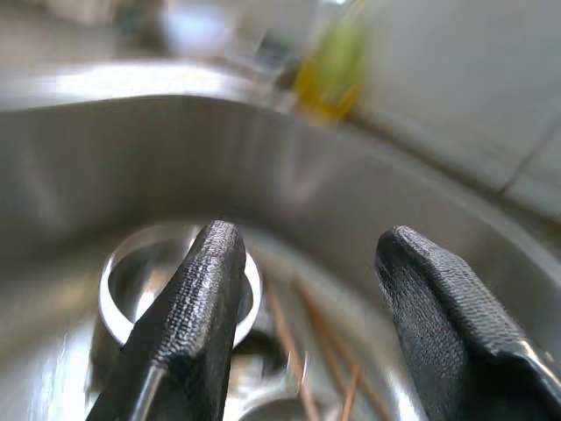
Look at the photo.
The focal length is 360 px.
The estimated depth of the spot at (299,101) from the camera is 399 millimetres.
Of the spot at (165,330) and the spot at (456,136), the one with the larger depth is the spot at (456,136).
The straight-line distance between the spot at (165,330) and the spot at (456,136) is 389 millimetres.
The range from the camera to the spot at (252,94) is 387 millimetres.
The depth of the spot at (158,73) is 353 millimetres.
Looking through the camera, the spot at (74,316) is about 344 millimetres away.
